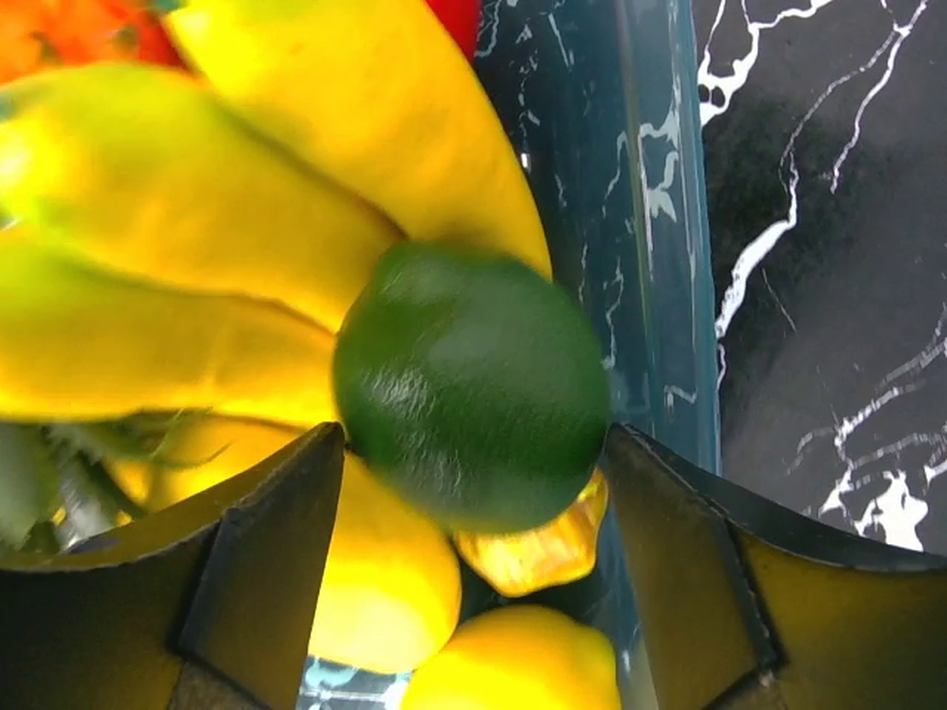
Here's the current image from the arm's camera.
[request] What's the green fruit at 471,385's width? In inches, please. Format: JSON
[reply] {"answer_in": 2.6}
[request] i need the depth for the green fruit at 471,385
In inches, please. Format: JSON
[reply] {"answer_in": 4.9}
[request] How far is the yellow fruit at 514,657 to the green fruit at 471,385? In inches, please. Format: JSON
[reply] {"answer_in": 4.7}
